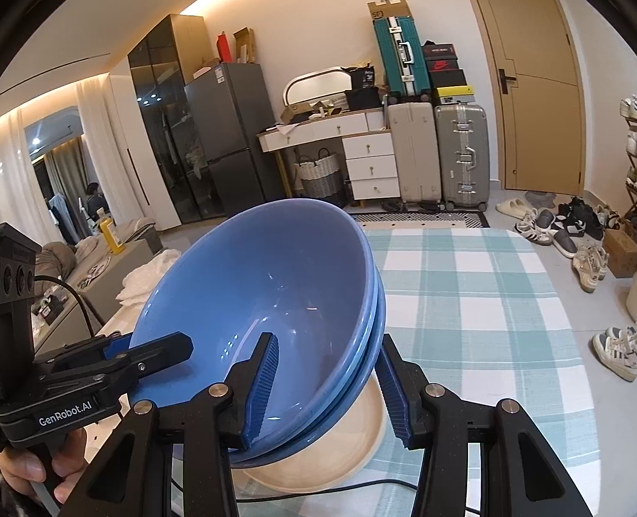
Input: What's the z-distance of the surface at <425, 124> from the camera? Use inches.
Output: Roughly 63.5 inches
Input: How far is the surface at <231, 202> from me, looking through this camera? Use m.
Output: Roughly 2.590 metres
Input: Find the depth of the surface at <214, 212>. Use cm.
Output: Roughly 291.5 centimetres
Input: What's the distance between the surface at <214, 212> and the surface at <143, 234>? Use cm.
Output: Roughly 132.3 centimetres
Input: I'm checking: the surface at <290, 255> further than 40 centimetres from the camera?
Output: No
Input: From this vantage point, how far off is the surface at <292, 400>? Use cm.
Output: Roughly 14.5 centimetres
